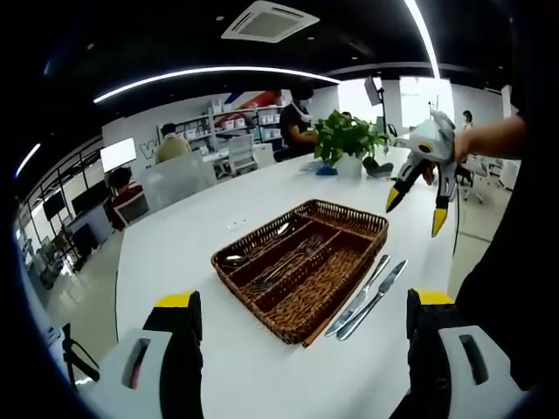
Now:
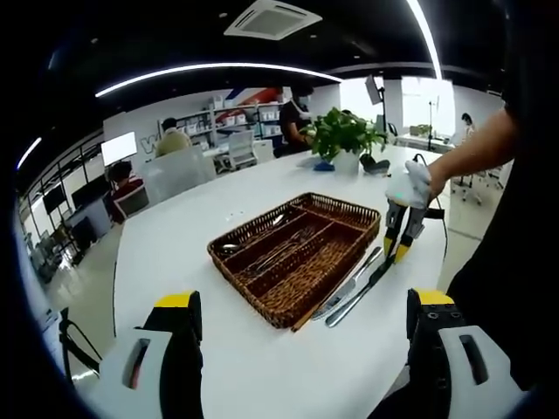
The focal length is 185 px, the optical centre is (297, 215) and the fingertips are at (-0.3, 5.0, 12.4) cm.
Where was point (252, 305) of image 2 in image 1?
[261, 321]
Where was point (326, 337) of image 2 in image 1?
[336, 350]
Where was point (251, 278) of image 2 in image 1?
[259, 292]
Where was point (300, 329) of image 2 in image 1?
[311, 344]
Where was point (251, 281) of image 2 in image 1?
[258, 296]
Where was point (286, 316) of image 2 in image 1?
[298, 333]
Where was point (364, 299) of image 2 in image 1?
[374, 310]
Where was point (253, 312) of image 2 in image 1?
[262, 328]
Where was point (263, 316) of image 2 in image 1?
[272, 332]
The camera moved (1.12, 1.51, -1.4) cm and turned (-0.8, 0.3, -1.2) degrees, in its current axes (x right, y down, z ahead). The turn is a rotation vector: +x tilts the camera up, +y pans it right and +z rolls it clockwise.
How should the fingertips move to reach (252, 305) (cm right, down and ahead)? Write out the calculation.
In image 1: (261, 321)
Lens distortion: too large to triangulate
Estimated depth ≈ 27.4 cm
Right of the camera ≈ -7.4 cm
Down from the camera ≈ 14.9 cm
From the fingertips = (right, down, depth) - fingertips = (-7.4, 14.9, 27.4) - (-0.3, 5.0, 12.4) = (-7.1, 9.9, 15.0) cm
Would the fingertips close on that exact spot? no
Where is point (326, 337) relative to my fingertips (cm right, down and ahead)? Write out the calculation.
In image 1: (336, 350)
Lens distortion: too large to triangulate
Estimated depth ≈ 22.5 cm
Right of the camera ≈ 4.2 cm
Down from the camera ≈ 17.9 cm
From the fingertips = (right, down, depth) - fingertips = (4.2, 17.9, 22.5) - (-0.3, 5.0, 12.4) = (4.5, 12.9, 10.1) cm
Would the fingertips close on that exact spot? no
